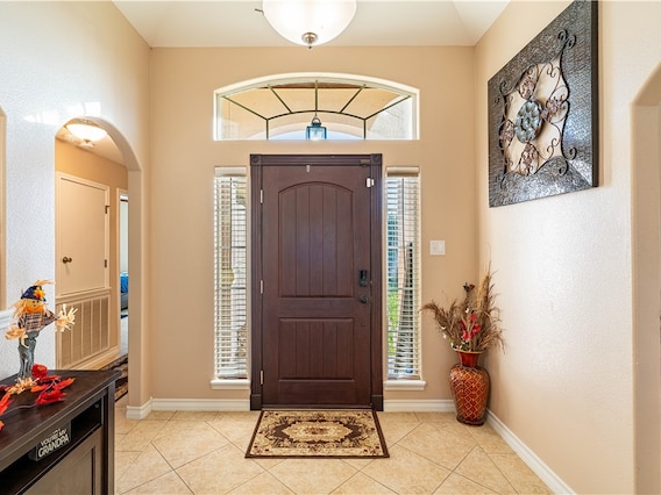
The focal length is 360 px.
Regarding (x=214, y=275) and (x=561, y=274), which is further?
(x=214, y=275)

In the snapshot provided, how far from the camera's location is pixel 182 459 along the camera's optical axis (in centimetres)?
230

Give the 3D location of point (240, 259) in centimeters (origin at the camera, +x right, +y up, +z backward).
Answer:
(-78, -11, -305)

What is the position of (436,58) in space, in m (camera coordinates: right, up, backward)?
(0.89, 1.60, -3.08)

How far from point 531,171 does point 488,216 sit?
658 mm

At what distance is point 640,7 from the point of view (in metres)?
1.55

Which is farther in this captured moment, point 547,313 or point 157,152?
point 157,152

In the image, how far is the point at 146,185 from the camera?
9.50ft

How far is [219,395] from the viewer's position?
3012 millimetres

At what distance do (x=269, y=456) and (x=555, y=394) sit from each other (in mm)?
1790

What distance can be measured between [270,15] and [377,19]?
118 centimetres

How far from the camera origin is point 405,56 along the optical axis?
308 cm

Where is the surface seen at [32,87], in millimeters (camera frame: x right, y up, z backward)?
(-1465, 784, -1701)

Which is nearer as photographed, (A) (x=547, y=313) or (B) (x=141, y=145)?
(A) (x=547, y=313)

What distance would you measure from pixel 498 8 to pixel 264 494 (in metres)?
3.55

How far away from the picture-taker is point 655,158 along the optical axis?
1.61m

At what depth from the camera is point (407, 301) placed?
3108 millimetres

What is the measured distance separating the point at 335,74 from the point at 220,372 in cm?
274

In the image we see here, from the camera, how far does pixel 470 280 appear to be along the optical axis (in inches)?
121

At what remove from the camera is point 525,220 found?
2399 mm

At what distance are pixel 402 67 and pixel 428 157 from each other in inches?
31.4
